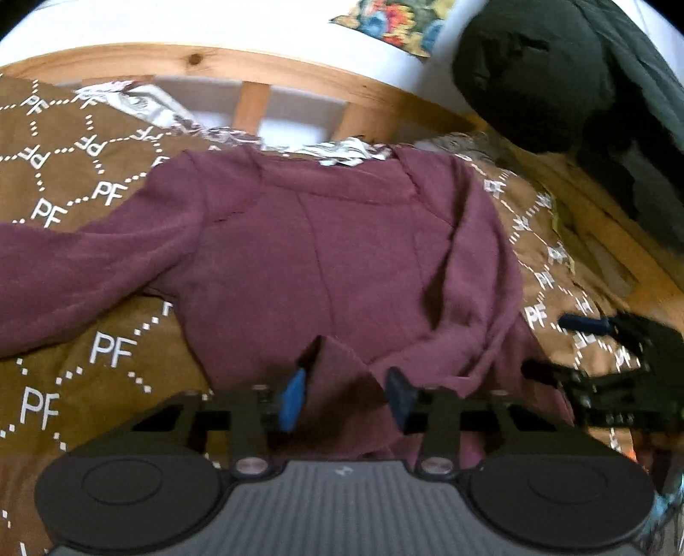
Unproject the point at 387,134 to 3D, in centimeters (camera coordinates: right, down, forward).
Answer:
(8.3, -31.6, 55.6)

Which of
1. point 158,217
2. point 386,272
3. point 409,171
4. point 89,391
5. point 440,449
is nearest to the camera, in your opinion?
point 440,449

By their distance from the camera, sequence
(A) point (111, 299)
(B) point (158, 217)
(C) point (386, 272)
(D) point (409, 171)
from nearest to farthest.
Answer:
(A) point (111, 299), (B) point (158, 217), (C) point (386, 272), (D) point (409, 171)

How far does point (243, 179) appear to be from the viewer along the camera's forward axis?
0.994ft

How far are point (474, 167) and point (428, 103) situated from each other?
0.216m

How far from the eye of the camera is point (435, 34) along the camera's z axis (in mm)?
476

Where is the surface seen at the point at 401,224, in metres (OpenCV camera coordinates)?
(0.066, -0.085, 0.362)

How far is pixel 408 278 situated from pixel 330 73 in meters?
0.371

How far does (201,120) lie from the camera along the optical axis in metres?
0.417

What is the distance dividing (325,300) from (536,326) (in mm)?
272

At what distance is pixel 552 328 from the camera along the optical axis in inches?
13.61

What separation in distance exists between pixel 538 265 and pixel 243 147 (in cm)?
44.2

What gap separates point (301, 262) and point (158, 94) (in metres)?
0.353

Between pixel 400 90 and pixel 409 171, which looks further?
pixel 400 90

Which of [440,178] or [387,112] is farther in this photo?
[387,112]

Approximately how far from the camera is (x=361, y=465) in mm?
60

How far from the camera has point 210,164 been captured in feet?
0.954

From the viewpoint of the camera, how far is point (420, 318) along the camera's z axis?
0.308 m

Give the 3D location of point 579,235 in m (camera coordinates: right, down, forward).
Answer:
(0.468, -0.124, 0.495)

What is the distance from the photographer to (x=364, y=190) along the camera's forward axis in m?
0.361

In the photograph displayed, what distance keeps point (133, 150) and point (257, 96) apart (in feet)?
0.762

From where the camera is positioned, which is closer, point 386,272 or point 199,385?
point 199,385

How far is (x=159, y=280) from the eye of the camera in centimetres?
21.6
